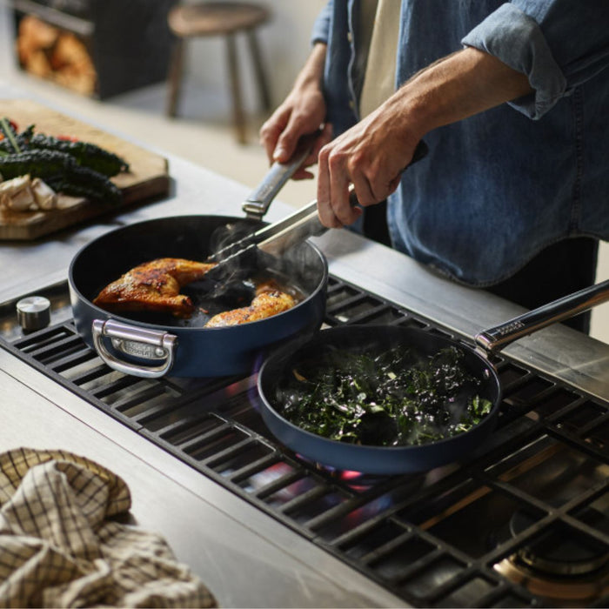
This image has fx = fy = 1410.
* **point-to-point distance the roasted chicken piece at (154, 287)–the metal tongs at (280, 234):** 0.15 m
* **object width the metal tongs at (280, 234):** 0.03 m
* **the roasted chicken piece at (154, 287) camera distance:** 1.48 m
